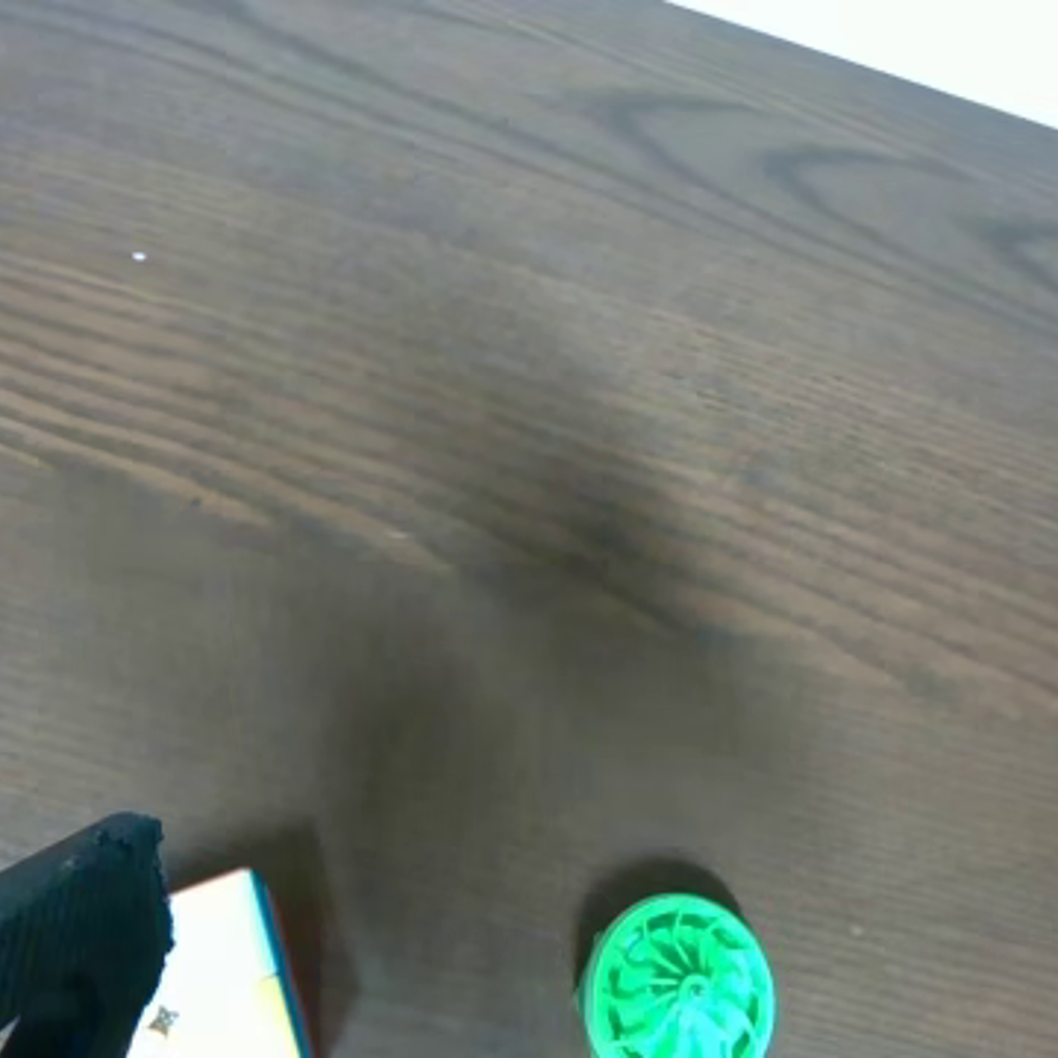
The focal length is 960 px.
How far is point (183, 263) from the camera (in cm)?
35.8
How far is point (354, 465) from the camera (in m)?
0.33
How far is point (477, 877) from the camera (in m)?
0.28
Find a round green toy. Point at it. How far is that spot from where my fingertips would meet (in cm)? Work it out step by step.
Where the fingertips would meet: at (601, 868), depth ≈ 9.5 cm
Round green toy: at (677, 980), depth ≈ 25.3 cm
Forward = object depth - fingertip depth = 25.3 - 9.5 = 15.8 cm
Right of the fingertips ≈ 1.8 cm
Down from the fingertips ≈ 8.6 cm
Total distance = √(forward² + right² + down²) = √(15.8² + 1.8² + 8.6²) = 18.1 cm
